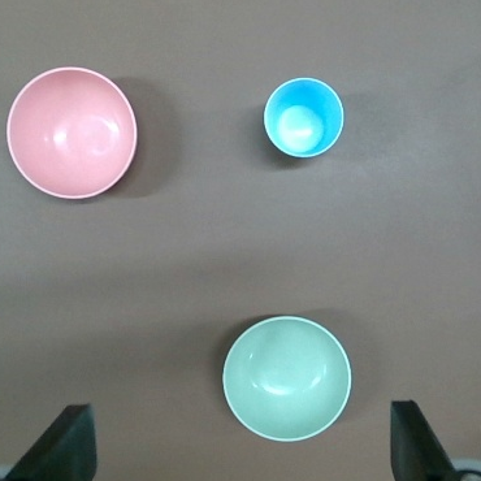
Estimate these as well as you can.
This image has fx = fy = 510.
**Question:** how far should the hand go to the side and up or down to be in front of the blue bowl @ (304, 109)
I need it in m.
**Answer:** 0.045 meters right, then 0.141 meters up

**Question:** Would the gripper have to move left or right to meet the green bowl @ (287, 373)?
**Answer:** Right

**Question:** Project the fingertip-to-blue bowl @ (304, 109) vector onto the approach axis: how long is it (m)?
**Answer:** 0.413 meters

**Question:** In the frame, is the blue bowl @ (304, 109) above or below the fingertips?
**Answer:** Above

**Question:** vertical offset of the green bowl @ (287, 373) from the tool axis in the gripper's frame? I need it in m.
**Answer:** 0.158 meters down

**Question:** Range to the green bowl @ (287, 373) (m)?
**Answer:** 0.579 meters

